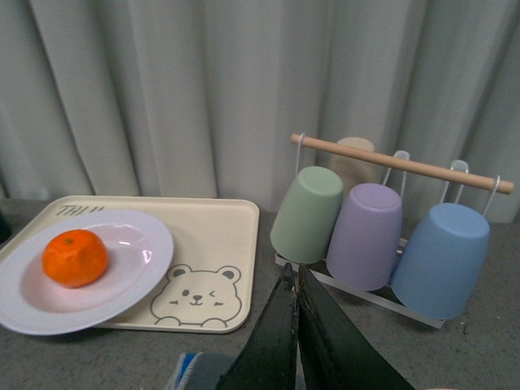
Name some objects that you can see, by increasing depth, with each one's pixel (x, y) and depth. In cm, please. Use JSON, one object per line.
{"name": "blue cup", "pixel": [437, 271], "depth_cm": 30.7}
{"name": "blue gray cloth", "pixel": [196, 370], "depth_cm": 31.7}
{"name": "purple cup", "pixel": [363, 245], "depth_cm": 33.6}
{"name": "cup drying rack", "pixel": [457, 172], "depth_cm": 35.2}
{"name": "green cup", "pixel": [301, 231], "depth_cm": 37.7}
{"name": "orange tangerine", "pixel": [75, 257], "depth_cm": 40.2}
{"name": "beige cup", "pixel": [352, 171], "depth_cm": 43.6}
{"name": "beige bear tray", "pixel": [206, 287], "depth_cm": 43.7}
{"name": "gray curtain", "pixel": [206, 98], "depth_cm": 49.6}
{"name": "white plate", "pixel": [140, 246], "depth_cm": 49.6}
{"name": "green cup", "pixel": [6, 231], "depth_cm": 52.8}

